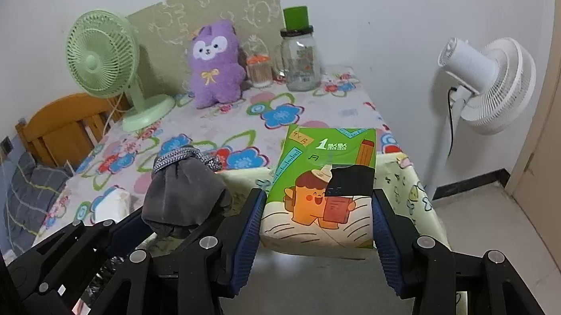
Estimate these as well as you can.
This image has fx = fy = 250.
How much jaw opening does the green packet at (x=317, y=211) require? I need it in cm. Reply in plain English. I'd estimate 4.7 centimetres.
